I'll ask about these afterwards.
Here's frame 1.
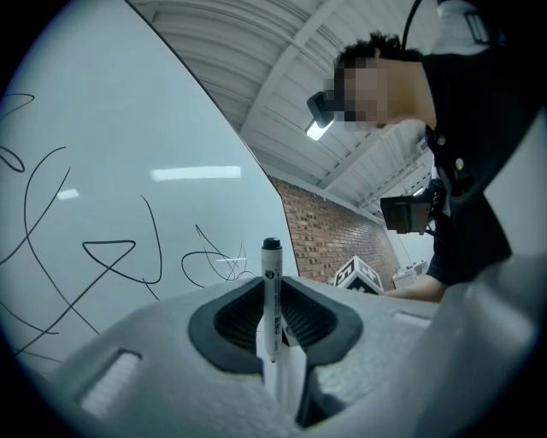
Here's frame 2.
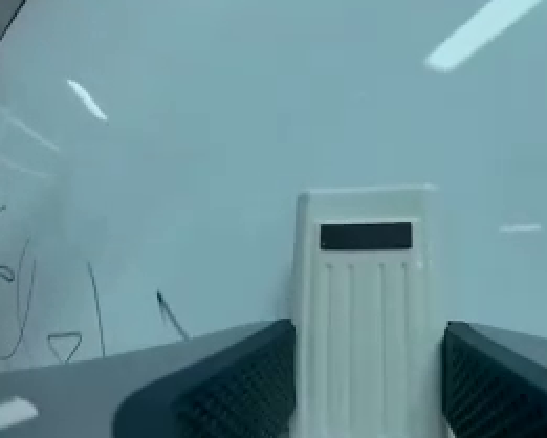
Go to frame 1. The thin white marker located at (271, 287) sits 0.10 metres from the camera.
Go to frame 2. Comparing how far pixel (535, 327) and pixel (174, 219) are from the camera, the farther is pixel (174, 219).
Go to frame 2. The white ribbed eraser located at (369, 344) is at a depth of 0.10 metres.
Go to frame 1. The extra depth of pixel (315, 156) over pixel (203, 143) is 1.88 metres.
